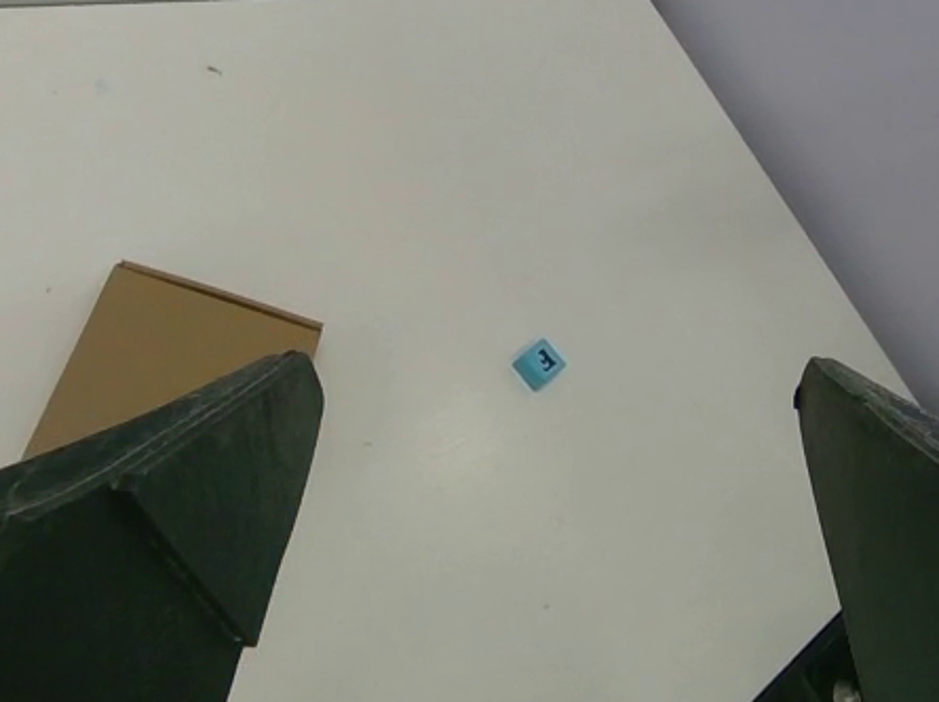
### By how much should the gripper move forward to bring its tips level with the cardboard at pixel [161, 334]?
Roughly 8.1 inches.

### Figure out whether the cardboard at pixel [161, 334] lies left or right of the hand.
Left.

